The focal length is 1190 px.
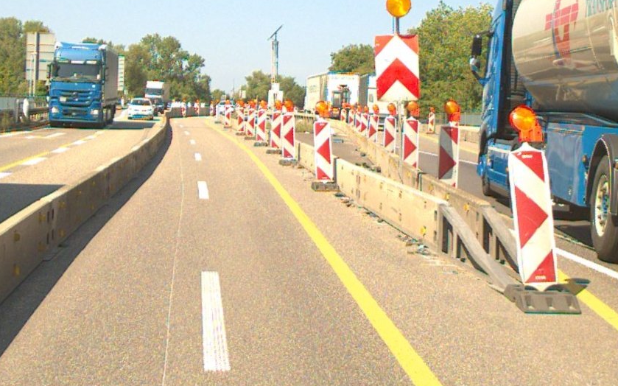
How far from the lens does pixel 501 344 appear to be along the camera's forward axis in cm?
791

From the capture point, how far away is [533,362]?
741cm

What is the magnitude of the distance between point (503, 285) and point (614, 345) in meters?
2.19

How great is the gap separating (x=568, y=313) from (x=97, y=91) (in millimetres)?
49591

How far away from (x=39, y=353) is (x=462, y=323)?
301 cm

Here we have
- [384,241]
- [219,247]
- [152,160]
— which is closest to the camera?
[219,247]

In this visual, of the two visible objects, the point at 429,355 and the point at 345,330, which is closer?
the point at 429,355

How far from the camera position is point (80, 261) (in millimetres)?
11419

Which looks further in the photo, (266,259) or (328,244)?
(328,244)

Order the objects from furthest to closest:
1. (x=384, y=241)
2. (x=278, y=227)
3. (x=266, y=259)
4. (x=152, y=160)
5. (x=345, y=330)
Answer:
1. (x=152, y=160)
2. (x=278, y=227)
3. (x=384, y=241)
4. (x=266, y=259)
5. (x=345, y=330)

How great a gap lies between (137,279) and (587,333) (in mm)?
3912

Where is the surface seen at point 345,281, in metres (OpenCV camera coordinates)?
(0.31, 0.73, 10.44)

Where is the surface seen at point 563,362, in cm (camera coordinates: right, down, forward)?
(151, 96, 731)

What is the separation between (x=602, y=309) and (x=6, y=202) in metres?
10.6

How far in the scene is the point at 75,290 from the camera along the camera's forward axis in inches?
377

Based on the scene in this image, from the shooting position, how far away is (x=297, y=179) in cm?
2419

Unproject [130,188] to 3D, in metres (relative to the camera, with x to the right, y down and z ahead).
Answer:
(-3.08, -0.06, 20.49)

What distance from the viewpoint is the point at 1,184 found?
20.9m

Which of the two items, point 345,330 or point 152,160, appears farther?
point 152,160

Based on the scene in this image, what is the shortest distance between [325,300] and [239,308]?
0.73 metres

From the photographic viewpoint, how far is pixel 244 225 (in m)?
15.0

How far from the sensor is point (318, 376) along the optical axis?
267 inches

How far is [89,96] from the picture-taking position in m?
56.8
